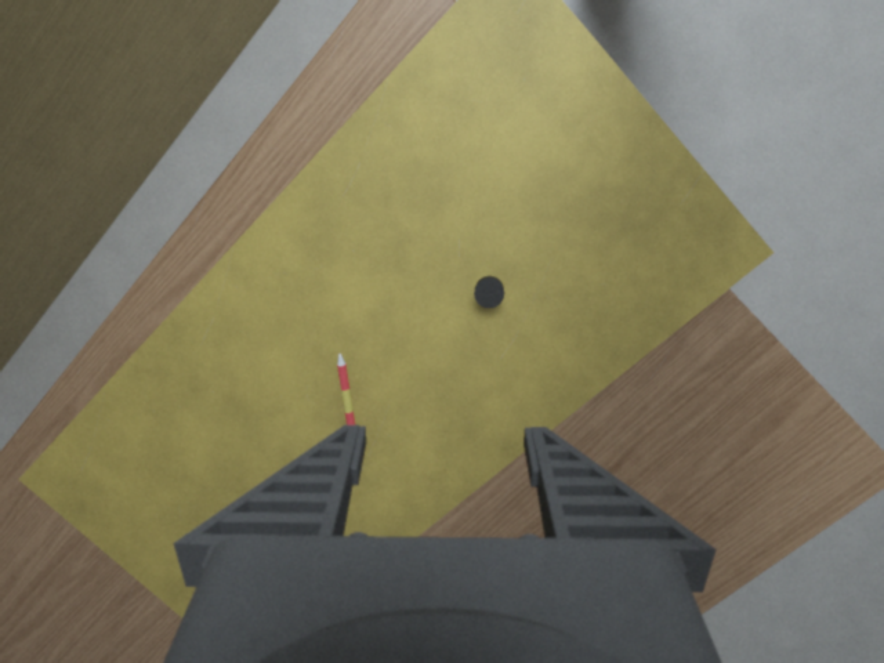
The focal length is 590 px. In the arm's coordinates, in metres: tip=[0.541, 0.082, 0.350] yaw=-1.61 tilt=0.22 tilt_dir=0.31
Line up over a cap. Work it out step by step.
Cap: at (489, 292)
Where the gripper would land: (476, 260)
Error right in the image: about 0.011 m
Error up in the image: about -0.023 m
Image right, in the arm's axes = (cos(yaw), sin(yaw)) = (cos(-1.61), sin(-1.61)) = (-0.039, -0.999)
Image up, in the arm's axes = (-sin(yaw), cos(yaw)) = (0.999, -0.039)
Move = error right * image right + error up * image up = 0.011 * (-0.039, -0.999) + (-0.023) * (0.999, -0.039) = (-0.023, -0.010) m
Target = tip + move = (0.541, 0.082) + (-0.023, -0.010) = (0.518, 0.072) m
Distance to move = sqrt((-0.023)^2 + (-0.010)^2) = 0.025 m
Already lined up (within 0.02 m)? 0.025 >= 0.02, so no
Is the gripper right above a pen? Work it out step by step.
Pen: at (346, 391)
Where the gripper would land: (476, 260)
Error right in the image: about -0.106 m
Error up in the image: about -0.112 m
Image right, in the arm's axes = (cos(yaw), sin(yaw)) = (cos(-1.61), sin(-1.61)) = (-0.039, -0.999)
Image up, in the arm's axes = (-sin(yaw), cos(yaw)) = (0.999, -0.039)
Move = error right * image right + error up * image up = -0.106 * (-0.039, -0.999) + (-0.112) * (0.999, -0.039) = (-0.108, 0.110) m
Target = tip + move = (0.541, 0.082) + (-0.108, 0.110) = (0.433, 0.192) m
Distance to move = sqrt((-0.108)^2 + 0.110^2) = 0.154 m
Lined up (within 0.02 m)? 0.154 >= 0.02, so no
